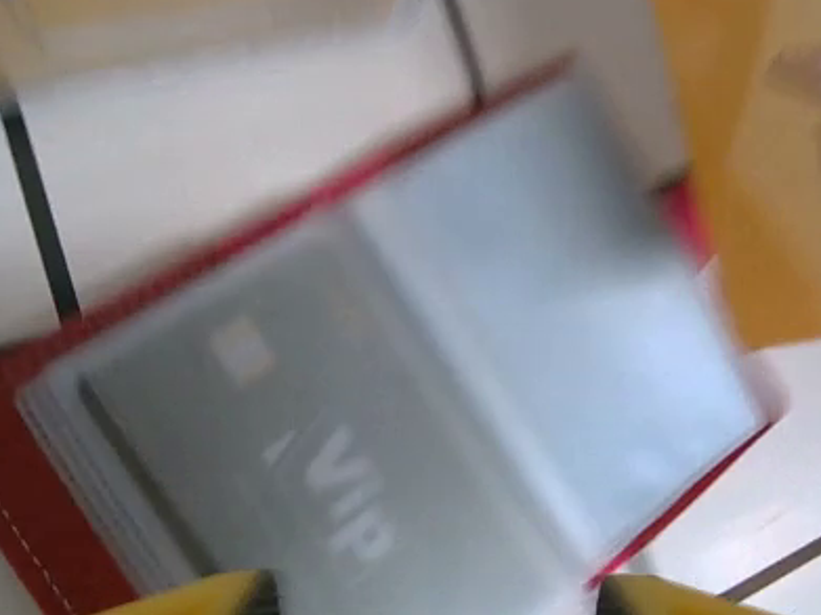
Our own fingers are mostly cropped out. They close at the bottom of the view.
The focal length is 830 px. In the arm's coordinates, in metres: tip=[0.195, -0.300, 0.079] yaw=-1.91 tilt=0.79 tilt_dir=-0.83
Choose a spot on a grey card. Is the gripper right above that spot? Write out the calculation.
Grey card: pixel (303, 452)
Going straight down, the gripper lands at: (288, 567)
Error right in the picture ~ 0.002 m
Error up in the picture ~ 0.020 m
Picture right, in the arm's axes = (cos(yaw), sin(yaw)) = (cos(-1.91), sin(-1.91)) = (-0.333, -0.943)
Picture up, in the arm's axes = (-sin(yaw), cos(yaw)) = (0.943, -0.333)
Move = error right * picture right + error up * picture up = 0.002 * (-0.333, -0.943) + 0.020 * (0.943, -0.333) = (0.018, -0.009) m
Target = tip + move = (0.195, -0.300) + (0.018, -0.009) = (0.213, -0.309) m
Distance to move = sqrt(0.018**2 + (-0.009)**2) = 0.02012 m
Lined up (within 0.02 m)? 0.02012 >= 0.02, so no
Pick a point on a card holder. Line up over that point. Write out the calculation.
Card holder: pixel (9, 452)
Going straight down, the gripper lands at: (288, 567)
Error right in the picture ~ -0.047 m
Error up in the picture ~ 0.019 m
Picture right, in the arm's axes = (cos(yaw), sin(yaw)) = (cos(-1.91), sin(-1.91)) = (-0.333, -0.943)
Picture up, in the arm's axes = (-sin(yaw), cos(yaw)) = (0.943, -0.333)
Move = error right * picture right + error up * picture up = -0.047 * (-0.333, -0.943) + 0.019 * (0.943, -0.333) = (0.034, 0.038) m
Target = tip + move = (0.195, -0.300) + (0.034, 0.038) = (0.229, -0.262) m
Distance to move = sqrt(0.034**2 + 0.038**2) = 0.051 m
Lined up before moving (within 0.02 m)? 0.051 >= 0.02, so no
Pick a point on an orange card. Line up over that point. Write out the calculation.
Orange card: pixel (809, 116)
Going straight down, the gripper lands at: (288, 567)
Error right in the picture ~ 0.071 m
Error up in the picture ~ 0.075 m
Picture right, in the arm's axes = (cos(yaw), sin(yaw)) = (cos(-1.91), sin(-1.91)) = (-0.333, -0.943)
Picture up, in the arm's axes = (-sin(yaw), cos(yaw)) = (0.943, -0.333)
Move = error right * picture right + error up * picture up = 0.071 * (-0.333, -0.943) + 0.075 * (0.943, -0.333) = (0.047, -0.092) m
Target = tip + move = (0.195, -0.300) + (0.047, -0.092) = (0.242, -0.392) m
Distance to move = sqrt(0.047**2 + (-0.092)**2) = 0.103 m
Lined up before moving (within 0.02 m)? 0.103 >= 0.02, so no
